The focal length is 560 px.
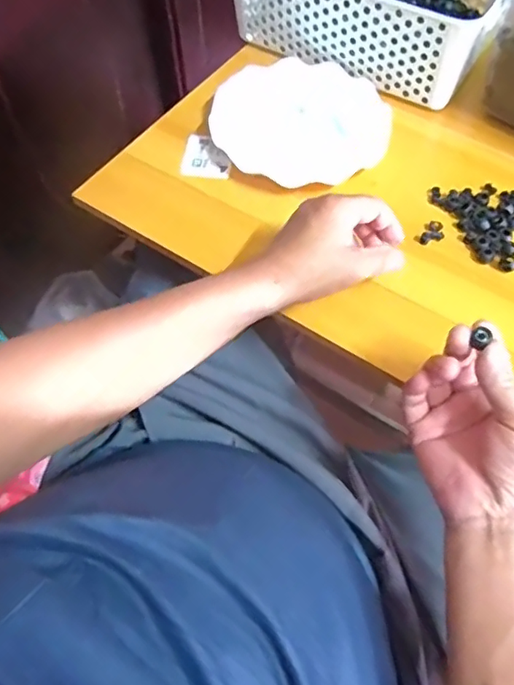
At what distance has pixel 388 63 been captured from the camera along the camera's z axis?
578mm

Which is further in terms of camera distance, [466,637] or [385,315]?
[385,315]

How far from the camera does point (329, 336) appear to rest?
0.476m

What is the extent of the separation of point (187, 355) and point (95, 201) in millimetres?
224

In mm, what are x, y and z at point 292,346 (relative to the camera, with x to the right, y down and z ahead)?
(59, 5, 910)

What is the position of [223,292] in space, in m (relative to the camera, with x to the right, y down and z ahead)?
(-0.024, -0.037, 0.406)

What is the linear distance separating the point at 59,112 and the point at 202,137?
0.407 m

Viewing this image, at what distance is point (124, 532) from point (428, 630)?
0.248 metres

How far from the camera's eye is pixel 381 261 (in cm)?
44.0

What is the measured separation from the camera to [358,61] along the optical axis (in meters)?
0.599

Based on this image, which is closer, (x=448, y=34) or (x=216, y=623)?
(x=216, y=623)

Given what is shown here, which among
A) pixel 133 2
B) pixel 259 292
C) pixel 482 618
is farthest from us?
pixel 133 2

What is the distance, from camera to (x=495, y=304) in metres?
0.495

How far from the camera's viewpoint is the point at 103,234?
3.455 feet

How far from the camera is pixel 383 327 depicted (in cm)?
48.7

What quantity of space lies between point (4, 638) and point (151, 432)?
251mm

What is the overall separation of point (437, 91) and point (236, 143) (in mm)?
227

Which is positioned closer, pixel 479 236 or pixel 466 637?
pixel 466 637

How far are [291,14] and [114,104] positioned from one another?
0.419m

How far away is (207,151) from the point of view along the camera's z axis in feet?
1.927

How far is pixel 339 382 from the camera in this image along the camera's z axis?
898 mm

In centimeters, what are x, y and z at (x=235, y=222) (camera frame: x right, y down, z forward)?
(-2.0, -11.5, 53.4)

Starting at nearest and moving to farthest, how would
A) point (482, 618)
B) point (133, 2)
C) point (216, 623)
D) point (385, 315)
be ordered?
1. point (216, 623)
2. point (482, 618)
3. point (385, 315)
4. point (133, 2)
